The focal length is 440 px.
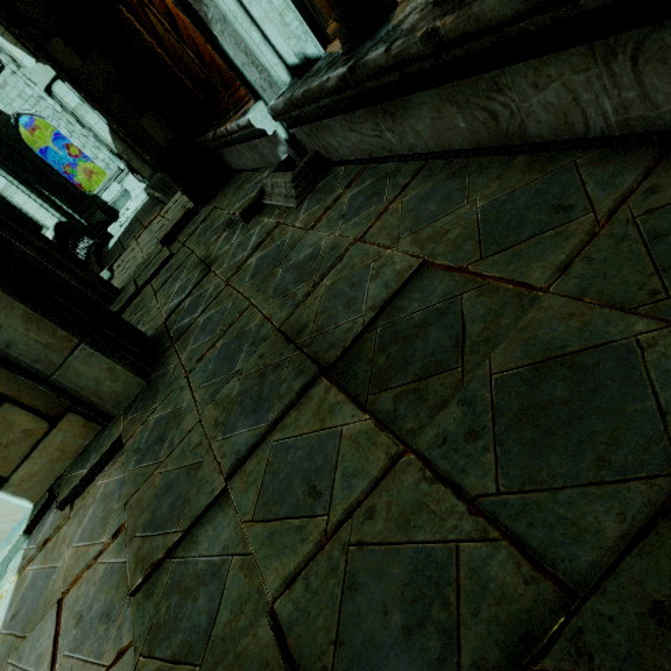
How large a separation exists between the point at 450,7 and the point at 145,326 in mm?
4709

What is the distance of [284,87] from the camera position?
408 cm

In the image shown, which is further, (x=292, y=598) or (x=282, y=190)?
(x=282, y=190)

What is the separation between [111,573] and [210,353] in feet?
5.56

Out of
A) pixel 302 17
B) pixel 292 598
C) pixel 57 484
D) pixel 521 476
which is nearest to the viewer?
pixel 521 476

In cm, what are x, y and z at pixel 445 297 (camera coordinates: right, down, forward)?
(52, -17, 212)

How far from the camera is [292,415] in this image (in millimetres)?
2257

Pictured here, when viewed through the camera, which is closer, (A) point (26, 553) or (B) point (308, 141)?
(A) point (26, 553)

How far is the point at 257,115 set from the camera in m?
4.63

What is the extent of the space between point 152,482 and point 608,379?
8.77 ft

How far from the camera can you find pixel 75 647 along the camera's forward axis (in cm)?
239

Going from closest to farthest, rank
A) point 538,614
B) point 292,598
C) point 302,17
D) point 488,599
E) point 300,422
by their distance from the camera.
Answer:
point 538,614 → point 488,599 → point 292,598 → point 300,422 → point 302,17

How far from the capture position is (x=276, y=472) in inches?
80.7

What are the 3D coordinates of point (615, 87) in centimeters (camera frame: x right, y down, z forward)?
(107, -94, 176)

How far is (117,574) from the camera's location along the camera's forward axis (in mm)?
2571

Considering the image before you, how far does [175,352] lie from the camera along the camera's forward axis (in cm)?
414

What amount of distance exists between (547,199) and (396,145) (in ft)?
5.00

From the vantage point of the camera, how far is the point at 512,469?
1323 millimetres

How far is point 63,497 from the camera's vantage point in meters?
3.71

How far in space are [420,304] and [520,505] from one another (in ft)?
3.82

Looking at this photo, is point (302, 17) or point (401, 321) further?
point (302, 17)

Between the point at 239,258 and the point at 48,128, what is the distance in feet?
106

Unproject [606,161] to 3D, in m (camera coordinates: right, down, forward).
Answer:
(1.15, -0.73, 1.94)
